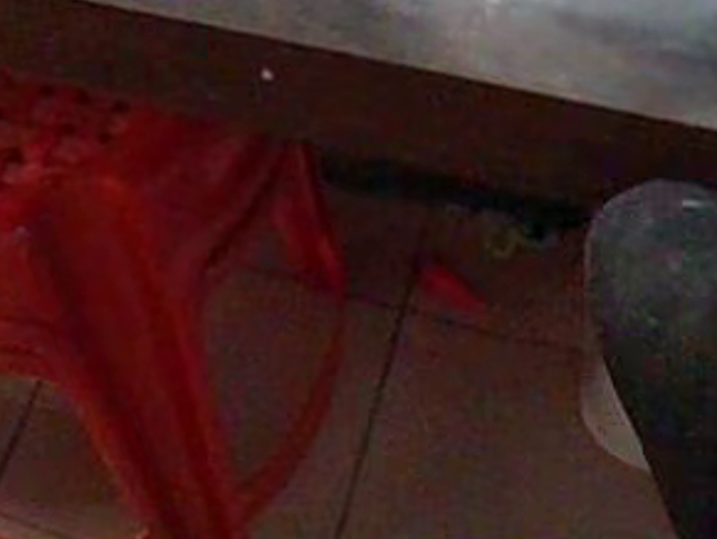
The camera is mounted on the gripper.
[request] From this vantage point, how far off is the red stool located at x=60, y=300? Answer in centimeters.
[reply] approximately 43.2 centimeters
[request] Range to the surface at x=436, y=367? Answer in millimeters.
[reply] approximately 871 millimeters
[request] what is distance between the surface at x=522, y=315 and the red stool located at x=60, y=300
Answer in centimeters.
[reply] approximately 53.3 centimeters
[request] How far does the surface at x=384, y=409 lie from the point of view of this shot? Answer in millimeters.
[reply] approximately 853 millimeters
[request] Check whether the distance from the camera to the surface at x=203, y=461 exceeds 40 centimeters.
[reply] yep
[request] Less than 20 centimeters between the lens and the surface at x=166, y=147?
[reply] nope
